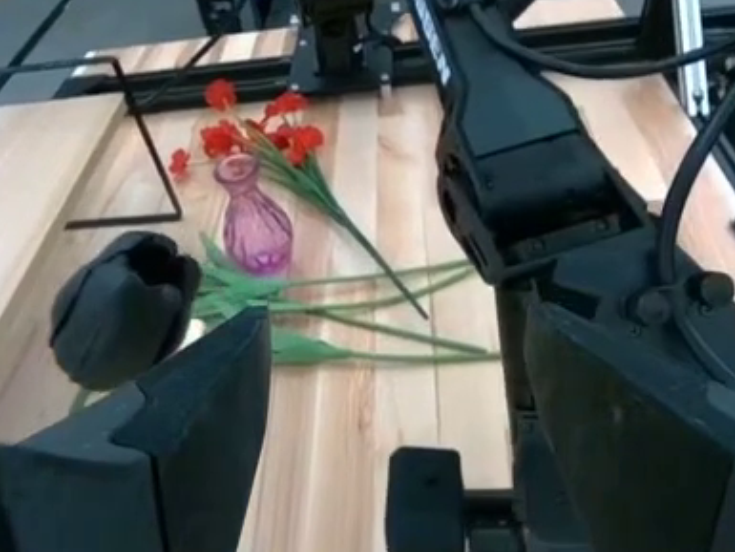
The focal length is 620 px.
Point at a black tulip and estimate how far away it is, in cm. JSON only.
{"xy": [125, 314], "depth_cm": 14.6}
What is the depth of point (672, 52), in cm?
67.8
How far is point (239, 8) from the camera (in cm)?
215.0
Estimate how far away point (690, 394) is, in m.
0.071
